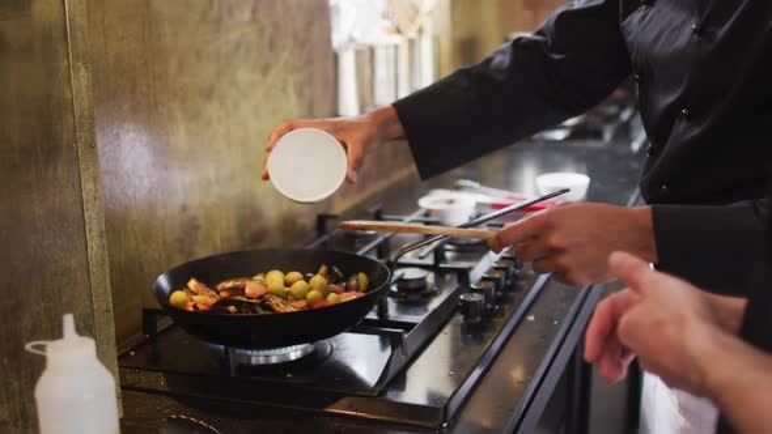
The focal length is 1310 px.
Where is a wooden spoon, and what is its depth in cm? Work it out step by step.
Position in the image: (416, 229)
Endpoints: (338, 225), (495, 234)
Size in pixels = √((495 − 338)² + (234 − 225)²) = 157 px
Physical size ≈ 19.6 cm
Distance from the camera = focal length × physical size / size in pixels = 1310 × 19.6 / 157 = 163.5 cm
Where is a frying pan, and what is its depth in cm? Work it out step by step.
Position in the image: (271, 322)
Endpoints: (158, 301), (386, 285)
Size in pixels = √((386 − 158)² + (301 − 285)²) = 229 px
Physical size ≈ 26.7 cm
Distance from the camera = focal length × physical size / size in pixels = 1310 × 26.7 / 229 = 152.7 cm
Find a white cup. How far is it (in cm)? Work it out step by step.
Position in the image: (449, 207)
Endpoints: (419, 204), (474, 209)
Size in pixels = √((474 − 419)² + (209 − 204)²) = 55 px
Physical size ≈ 9.3 cm
Distance from the camera = focal length × physical size / size in pixels = 1310 × 9.3 / 55 = 221.5 cm
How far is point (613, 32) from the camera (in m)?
1.882
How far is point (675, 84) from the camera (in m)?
1.661
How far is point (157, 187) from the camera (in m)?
1.804
